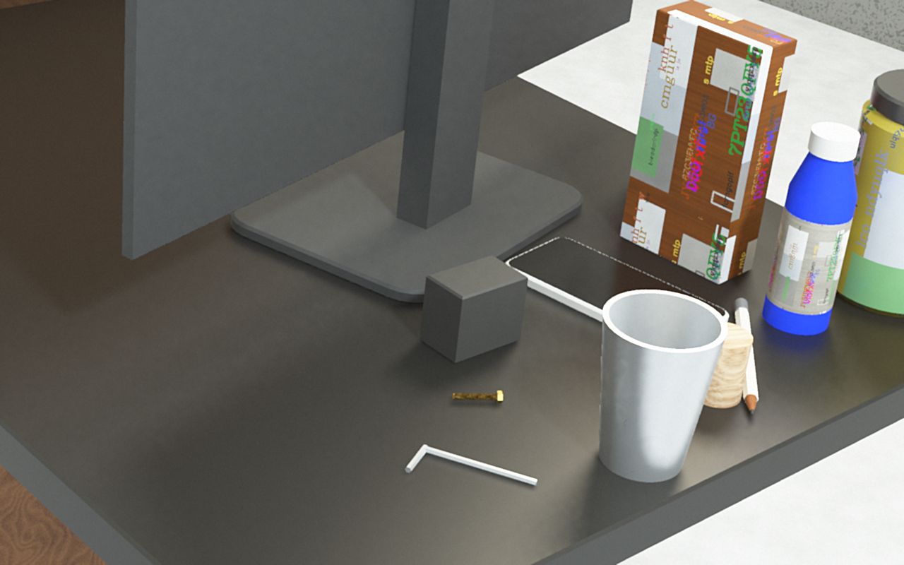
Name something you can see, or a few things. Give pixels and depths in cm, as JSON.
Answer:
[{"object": "bolt", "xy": [479, 396], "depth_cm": 103.3}, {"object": "block", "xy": [473, 308], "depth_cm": 105.9}]

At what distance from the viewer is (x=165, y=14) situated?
0.941 metres

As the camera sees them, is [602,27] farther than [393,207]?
Yes

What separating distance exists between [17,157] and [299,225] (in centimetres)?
22.4

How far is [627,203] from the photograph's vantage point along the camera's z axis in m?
1.233

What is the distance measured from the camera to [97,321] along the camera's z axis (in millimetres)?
1073

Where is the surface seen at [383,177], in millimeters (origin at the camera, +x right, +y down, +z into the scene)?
(-49, -75, 1270)

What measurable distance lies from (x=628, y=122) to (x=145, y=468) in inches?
93.72

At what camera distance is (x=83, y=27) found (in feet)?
4.915

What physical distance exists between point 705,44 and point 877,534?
1172 mm

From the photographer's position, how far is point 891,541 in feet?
7.072

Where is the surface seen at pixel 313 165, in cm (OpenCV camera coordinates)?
(-8.6, -7.3, 110.9)

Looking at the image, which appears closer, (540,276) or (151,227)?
(151,227)

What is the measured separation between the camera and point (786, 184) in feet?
10.058

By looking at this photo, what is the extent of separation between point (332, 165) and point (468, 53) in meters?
0.160

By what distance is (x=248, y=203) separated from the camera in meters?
1.065

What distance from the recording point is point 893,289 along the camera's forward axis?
3.824 ft

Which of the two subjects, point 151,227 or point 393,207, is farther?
point 393,207
